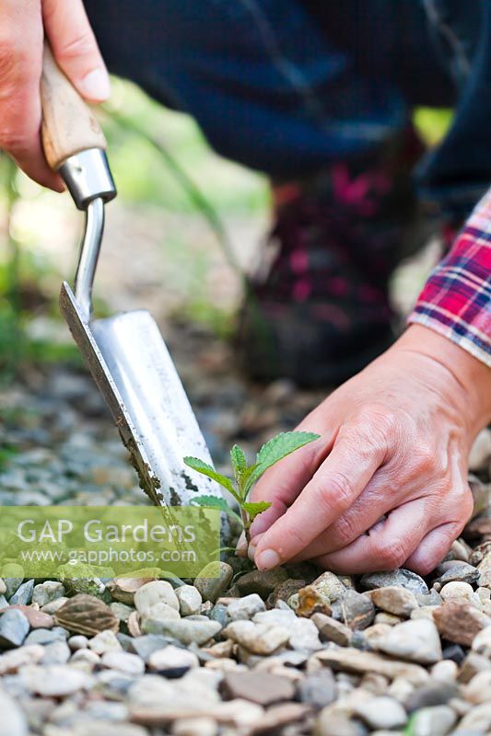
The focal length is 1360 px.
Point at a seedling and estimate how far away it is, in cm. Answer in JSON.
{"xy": [249, 475], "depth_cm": 61.1}
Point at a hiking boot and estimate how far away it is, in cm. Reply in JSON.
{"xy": [330, 270], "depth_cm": 102.3}
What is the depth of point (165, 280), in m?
1.31
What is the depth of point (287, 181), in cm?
105.4
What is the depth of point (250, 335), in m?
1.02
